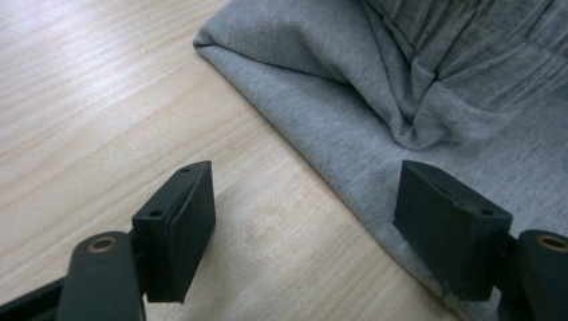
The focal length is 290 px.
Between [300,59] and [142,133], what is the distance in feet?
0.26

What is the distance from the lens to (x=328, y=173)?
116 millimetres

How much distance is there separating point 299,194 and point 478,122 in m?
0.07

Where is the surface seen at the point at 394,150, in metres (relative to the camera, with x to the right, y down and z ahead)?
(0.043, -0.004, 0.114)

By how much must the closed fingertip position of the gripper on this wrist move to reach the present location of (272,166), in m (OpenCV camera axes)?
(-0.014, -0.005, 0.008)

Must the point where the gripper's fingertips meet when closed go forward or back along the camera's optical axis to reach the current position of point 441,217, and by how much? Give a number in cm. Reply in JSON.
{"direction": "back", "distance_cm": 4.3}

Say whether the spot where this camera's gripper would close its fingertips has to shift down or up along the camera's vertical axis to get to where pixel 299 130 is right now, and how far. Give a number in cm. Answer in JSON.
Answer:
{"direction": "up", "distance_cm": 2.0}

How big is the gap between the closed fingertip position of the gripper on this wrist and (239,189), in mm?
28

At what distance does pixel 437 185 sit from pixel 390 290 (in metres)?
0.04

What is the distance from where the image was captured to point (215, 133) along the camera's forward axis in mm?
129

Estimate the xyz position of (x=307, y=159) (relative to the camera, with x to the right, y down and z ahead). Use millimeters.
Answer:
(10, 0, 123)

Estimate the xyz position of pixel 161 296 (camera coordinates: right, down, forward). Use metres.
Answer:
(-0.029, 0.032, 0.067)

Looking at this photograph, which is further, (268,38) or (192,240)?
(268,38)

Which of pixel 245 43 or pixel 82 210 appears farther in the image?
pixel 245 43

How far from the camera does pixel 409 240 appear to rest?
0.09m

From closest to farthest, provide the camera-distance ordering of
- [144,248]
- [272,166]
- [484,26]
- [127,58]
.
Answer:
[144,248] < [484,26] < [272,166] < [127,58]

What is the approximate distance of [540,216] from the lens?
9.4cm

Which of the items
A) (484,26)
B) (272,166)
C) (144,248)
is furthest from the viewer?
(272,166)

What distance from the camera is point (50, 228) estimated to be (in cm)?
10.5

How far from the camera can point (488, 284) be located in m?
0.06

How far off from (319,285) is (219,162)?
0.06 metres

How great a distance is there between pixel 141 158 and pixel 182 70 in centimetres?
5.3

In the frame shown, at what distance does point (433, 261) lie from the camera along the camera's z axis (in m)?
0.07

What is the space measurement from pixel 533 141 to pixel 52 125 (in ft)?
0.70

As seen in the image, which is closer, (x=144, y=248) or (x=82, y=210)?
(x=144, y=248)

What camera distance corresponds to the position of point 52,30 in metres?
0.16

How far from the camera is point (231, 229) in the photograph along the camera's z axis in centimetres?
10.7
